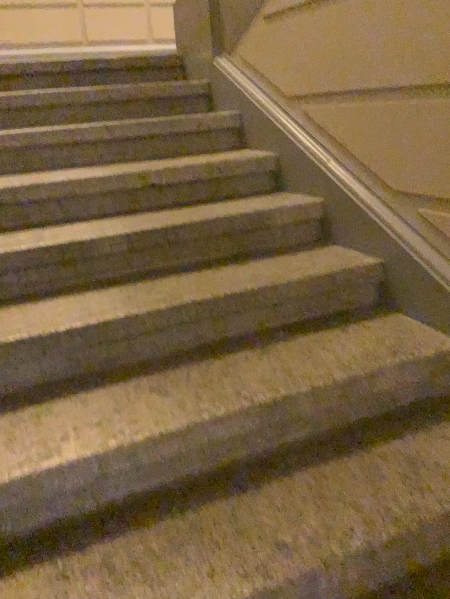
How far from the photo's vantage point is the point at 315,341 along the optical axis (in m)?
1.51

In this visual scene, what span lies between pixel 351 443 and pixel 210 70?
1.95 meters

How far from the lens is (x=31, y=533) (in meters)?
1.11

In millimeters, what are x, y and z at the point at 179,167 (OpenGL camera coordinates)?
(-175, 508, -2124)

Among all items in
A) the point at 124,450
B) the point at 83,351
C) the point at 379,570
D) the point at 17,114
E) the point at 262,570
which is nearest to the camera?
the point at 262,570

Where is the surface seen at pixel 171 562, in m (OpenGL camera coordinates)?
(-0.10, -0.48, -1.03)

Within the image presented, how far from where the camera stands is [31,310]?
143cm

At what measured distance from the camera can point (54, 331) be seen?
1408 mm

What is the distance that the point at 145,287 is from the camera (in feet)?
5.09

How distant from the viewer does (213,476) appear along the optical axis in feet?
4.14

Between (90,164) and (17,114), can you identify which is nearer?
(90,164)

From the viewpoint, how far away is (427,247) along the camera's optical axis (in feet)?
5.21

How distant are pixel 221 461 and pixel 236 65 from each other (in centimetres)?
183

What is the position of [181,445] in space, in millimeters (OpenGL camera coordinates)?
(-95, -323, -1238)

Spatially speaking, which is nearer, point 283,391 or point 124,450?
point 124,450

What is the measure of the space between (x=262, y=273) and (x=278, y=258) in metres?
0.16

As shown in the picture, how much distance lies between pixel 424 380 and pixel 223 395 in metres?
0.57

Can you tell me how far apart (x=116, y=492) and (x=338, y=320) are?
2.76ft

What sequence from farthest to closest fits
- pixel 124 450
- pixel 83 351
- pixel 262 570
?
1. pixel 83 351
2. pixel 124 450
3. pixel 262 570

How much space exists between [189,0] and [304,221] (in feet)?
5.15

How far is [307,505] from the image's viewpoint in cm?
117

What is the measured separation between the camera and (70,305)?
4.80ft

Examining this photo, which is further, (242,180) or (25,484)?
(242,180)
